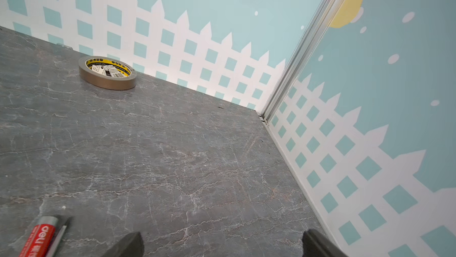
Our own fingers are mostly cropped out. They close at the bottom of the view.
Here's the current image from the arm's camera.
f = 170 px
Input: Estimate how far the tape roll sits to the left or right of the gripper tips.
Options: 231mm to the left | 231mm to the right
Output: 231mm to the left
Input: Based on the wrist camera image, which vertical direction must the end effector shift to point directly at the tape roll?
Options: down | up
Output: up
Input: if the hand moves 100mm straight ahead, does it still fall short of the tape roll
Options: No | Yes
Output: Yes
